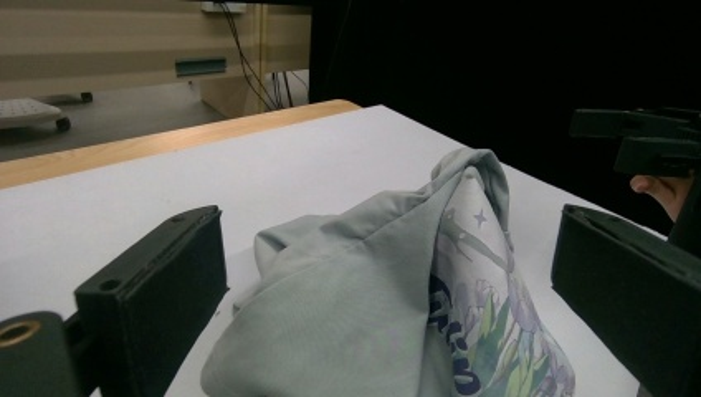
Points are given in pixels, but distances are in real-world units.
Euclidean distance point (215, 243) to point (357, 131) = 0.514 m.
Euclidean distance point (147, 205) to point (7, 105) = 1.678 m.
Euclidean distance point (174, 58) to point (172, 209) = 1.236 m.
point (147, 205) observed depth = 0.352 m.
camera proximity point (286, 45) vs point (215, 243) = Point (215, 243).
point (172, 209) vs point (174, 58) nearer = Point (172, 209).
viewer distance to point (357, 131) = 0.578 m.
